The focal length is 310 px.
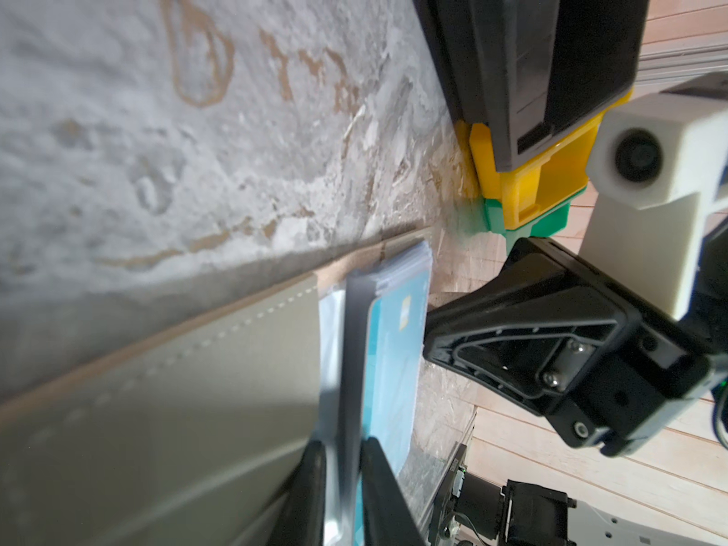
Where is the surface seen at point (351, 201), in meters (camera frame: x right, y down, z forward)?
(-0.004, -0.021, 0.096)

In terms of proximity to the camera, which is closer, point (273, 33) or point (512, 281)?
point (273, 33)

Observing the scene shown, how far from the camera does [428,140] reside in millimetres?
149

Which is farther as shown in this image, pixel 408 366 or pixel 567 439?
pixel 567 439

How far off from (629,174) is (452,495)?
0.437 metres

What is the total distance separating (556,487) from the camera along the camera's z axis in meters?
0.667

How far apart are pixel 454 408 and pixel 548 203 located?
0.245m

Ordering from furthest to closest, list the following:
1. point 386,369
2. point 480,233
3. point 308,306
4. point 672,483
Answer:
point 672,483
point 480,233
point 386,369
point 308,306

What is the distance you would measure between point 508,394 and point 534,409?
0.017 m

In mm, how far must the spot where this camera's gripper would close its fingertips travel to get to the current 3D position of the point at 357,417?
13

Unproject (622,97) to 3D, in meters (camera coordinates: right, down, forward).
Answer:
(0.132, -0.084, 0.170)

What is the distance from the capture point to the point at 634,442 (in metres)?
0.145

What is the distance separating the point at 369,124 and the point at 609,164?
4.13 inches

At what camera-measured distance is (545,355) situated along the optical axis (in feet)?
0.507

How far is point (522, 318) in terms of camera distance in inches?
5.58

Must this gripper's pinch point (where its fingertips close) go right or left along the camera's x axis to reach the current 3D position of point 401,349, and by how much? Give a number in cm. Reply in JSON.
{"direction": "right", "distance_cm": 2.3}

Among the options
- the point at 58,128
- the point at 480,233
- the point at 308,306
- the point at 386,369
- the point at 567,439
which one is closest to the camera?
the point at 58,128

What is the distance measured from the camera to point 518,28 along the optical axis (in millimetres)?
104

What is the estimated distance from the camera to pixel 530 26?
4.20 inches

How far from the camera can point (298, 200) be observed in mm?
74

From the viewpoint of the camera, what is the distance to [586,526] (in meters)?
0.357

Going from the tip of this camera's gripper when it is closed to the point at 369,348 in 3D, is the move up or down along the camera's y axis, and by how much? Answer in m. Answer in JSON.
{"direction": "up", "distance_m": 0.030}

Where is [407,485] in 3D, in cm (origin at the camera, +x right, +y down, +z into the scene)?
(3.1, 14.5, 22.2)

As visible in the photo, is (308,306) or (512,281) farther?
(512,281)

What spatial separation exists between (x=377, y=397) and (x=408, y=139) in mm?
95

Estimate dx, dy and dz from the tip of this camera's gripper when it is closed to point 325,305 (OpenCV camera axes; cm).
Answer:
(-0.5, -4.4, 0.1)

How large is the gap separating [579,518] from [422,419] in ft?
0.958
